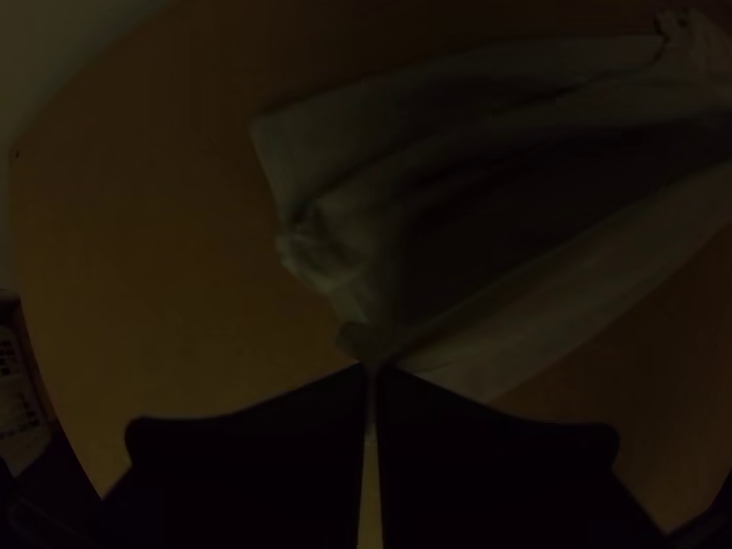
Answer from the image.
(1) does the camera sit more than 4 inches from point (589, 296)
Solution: yes
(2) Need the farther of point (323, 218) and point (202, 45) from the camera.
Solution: point (202, 45)
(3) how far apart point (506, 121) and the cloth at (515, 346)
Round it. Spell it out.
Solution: five inches
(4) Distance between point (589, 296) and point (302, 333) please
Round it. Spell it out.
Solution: seven inches
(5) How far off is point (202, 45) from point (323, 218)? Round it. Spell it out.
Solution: eight inches
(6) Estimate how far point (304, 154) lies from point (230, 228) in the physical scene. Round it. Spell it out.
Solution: three inches
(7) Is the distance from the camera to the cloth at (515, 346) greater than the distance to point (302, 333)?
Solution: no
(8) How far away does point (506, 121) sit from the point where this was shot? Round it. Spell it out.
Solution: seven inches
